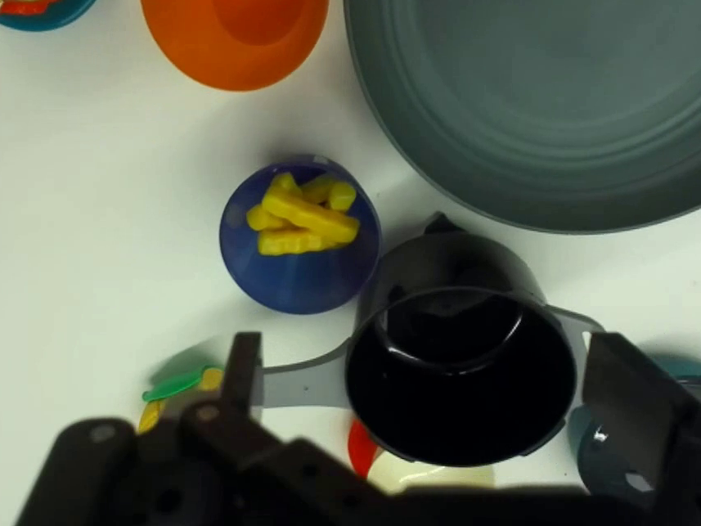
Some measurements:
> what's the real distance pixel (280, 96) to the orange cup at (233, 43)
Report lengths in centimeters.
3.9 cm
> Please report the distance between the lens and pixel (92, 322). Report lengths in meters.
0.391 m
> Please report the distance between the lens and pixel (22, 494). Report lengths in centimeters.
45.3 cm
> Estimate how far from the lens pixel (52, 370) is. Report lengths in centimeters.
40.7 cm
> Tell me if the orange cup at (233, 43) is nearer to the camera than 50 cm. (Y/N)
Y
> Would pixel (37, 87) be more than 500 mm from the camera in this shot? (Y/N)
N
